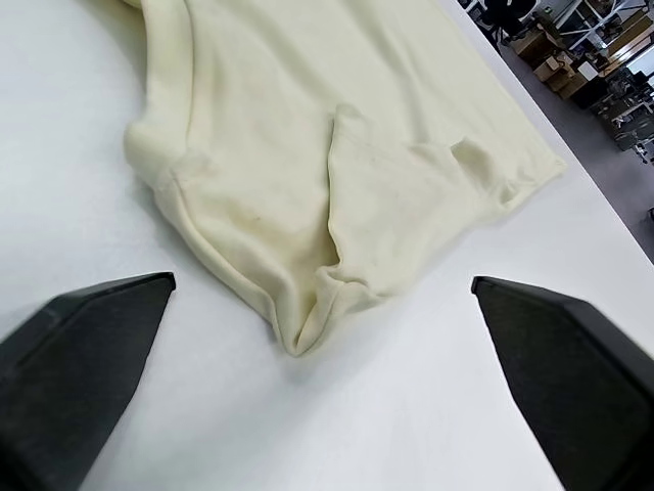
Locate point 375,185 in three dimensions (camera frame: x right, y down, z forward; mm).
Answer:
(26, -41, 165)

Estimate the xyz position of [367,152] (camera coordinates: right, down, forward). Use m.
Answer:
(0.023, -0.062, 0.176)

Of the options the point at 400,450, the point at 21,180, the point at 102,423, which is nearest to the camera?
the point at 102,423

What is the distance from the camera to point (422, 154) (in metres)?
0.209

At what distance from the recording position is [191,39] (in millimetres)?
133

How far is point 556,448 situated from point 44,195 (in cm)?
15.0

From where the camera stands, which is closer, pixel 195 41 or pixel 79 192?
pixel 79 192

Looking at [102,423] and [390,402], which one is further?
[390,402]

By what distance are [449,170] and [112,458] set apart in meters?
0.227

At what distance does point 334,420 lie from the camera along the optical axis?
0.113 metres

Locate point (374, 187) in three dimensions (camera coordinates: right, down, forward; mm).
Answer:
(25, -40, 164)

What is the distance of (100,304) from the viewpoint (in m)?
0.067

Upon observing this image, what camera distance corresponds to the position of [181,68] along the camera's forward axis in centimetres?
12.6

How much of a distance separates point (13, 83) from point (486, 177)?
0.266 metres

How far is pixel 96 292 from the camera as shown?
0.067 meters

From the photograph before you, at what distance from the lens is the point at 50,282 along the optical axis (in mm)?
87

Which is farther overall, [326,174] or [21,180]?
[326,174]

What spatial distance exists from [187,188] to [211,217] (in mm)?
12

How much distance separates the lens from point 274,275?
0.358 feet

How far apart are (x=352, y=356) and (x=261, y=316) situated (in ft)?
0.136

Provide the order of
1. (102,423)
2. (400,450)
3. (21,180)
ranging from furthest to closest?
1. (400,450)
2. (21,180)
3. (102,423)

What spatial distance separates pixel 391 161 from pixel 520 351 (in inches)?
5.40

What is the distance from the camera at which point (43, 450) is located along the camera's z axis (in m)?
0.052
